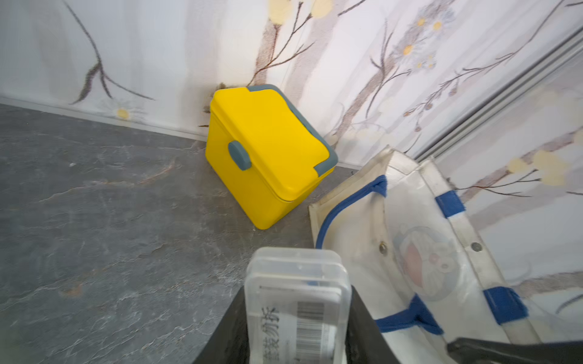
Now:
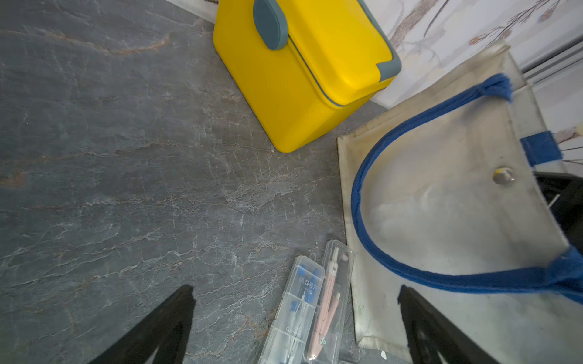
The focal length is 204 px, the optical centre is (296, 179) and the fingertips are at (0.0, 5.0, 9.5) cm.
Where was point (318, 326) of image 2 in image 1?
out of view
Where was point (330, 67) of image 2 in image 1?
[277, 181]
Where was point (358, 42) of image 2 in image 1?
[298, 156]
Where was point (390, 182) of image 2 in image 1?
[338, 248]
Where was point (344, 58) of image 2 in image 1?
[286, 173]
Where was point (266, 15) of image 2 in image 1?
[235, 152]
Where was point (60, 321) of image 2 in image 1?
out of view
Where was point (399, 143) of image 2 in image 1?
[341, 217]
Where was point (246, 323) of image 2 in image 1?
out of view
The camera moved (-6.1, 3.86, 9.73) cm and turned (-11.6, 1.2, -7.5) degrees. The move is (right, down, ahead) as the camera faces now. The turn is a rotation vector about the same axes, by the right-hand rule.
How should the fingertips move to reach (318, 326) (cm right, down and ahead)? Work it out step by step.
In image 1: out of view, so can't triangulate
Estimated depth ≈ 25.0 cm
Right of the camera ≈ 2.7 cm
Down from the camera ≈ 16.9 cm
Offset = (right, down, depth) − fingertips = (2.7, 16.9, 25.0) − (0.0, 5.0, 9.5) = (2.7, 11.9, 15.5) cm
Would closing now pinch that exact spot? no
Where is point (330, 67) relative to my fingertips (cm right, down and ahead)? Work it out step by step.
In image 1: (277, 181)
Lens distortion: small, but non-square pixels can throw off triangulation
Estimated depth ≈ 19.0 cm
Right of the camera ≈ 3.2 cm
Down from the camera ≈ -9.8 cm
Offset = (right, down, depth) − fingertips = (3.2, -9.8, 19.0) − (0.0, 5.0, 9.5) = (3.2, -14.8, 9.5) cm
Would closing now pinch that exact spot? no
